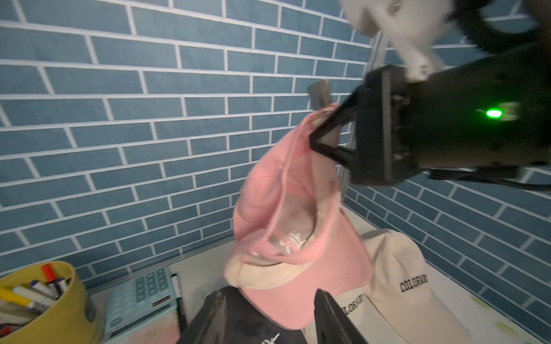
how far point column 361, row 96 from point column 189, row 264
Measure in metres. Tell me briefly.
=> From point column 361, row 96 to point column 189, row 264 it is 0.52 m.
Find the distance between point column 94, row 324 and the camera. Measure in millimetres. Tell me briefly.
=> The z-distance from the camera to point column 94, row 324 is 336 mm.
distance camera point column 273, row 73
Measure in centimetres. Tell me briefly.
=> The distance between the lens and point column 273, row 73 is 47 cm.
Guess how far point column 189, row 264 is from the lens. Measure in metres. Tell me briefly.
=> The distance between the lens and point column 189, row 264 is 0.50 m.
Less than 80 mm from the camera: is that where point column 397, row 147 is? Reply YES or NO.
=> NO
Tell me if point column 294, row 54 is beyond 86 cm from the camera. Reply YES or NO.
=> NO
